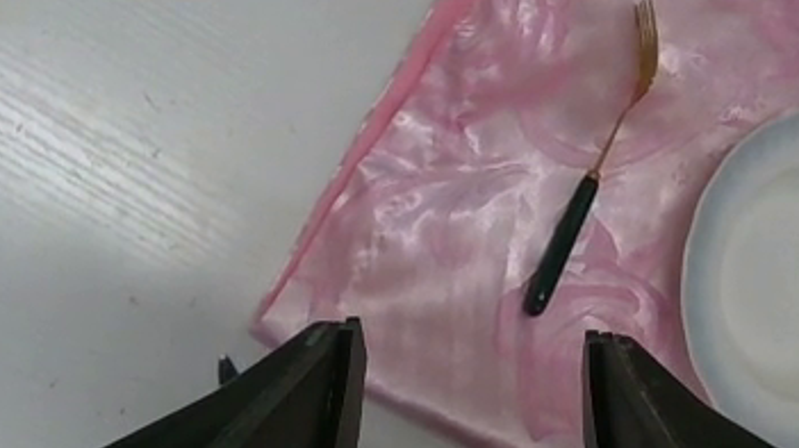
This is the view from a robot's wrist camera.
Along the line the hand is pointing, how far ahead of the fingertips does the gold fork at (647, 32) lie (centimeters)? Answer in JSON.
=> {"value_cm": 33.6}
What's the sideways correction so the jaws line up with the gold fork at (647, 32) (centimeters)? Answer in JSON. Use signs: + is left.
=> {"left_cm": -8.5}
